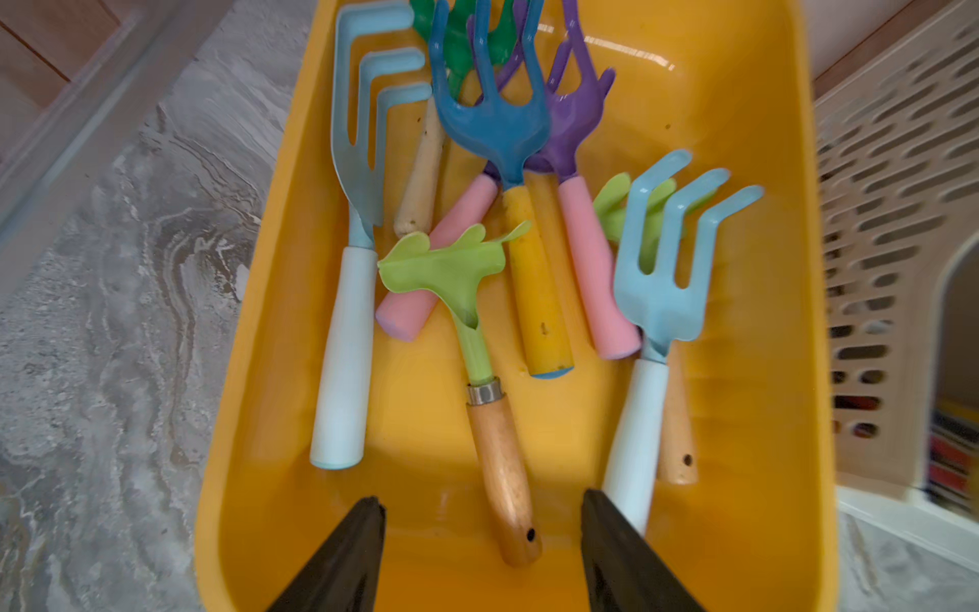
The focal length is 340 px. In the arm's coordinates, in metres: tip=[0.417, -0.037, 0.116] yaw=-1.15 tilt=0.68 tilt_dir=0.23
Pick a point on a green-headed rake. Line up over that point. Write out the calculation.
Green-headed rake: pixel (497, 466)
Going straight down, the gripper lands at: (454, 447)
Offset right in the picture ≈ 0.019 m
Offset up in the picture ≈ -0.005 m
Picture right, in the arm's axes = (cos(yaw), sin(yaw)) = (cos(-1.15), sin(-1.15)) = (0.408, -0.913)
Picture up, in the arm's axes = (-sin(yaw), cos(yaw)) = (0.913, 0.408)
Move = offset right × picture right + offset up × picture up = 0.019 × (0.408, -0.913) + (-0.005) × (0.913, 0.408) = (0.003, -0.019) m
Goal = tip + move = (0.417, -0.037) + (0.003, -0.019) = (0.420, -0.056) m
Distance to move = √(0.003² + (-0.019)²) = 0.019 m
Lined up already (within 0.02 m)? 0.019 < 0.02, so yes
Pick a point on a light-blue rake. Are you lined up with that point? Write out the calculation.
Light-blue rake: pixel (662, 297)
Going straight down, the gripper lands at: (454, 447)
Offset right in the picture ≈ 0.114 m
Offset up in the picture ≈ 0.077 m
Picture right, in the arm's axes = (cos(yaw), sin(yaw)) = (cos(-1.15), sin(-1.15)) = (0.408, -0.913)
Picture up, in the arm's axes = (-sin(yaw), cos(yaw)) = (0.913, 0.408)
Move = offset right × picture right + offset up × picture up = 0.114 × (0.408, -0.913) + 0.077 × (0.913, 0.408) = (0.117, -0.073) m
Goal = tip + move = (0.417, -0.037) + (0.117, -0.073) = (0.534, -0.110) m
Distance to move = √(0.117² + (-0.073)²) = 0.138 m
Lined up (within 0.02 m)? 0.138 ≥ 0.02, so no
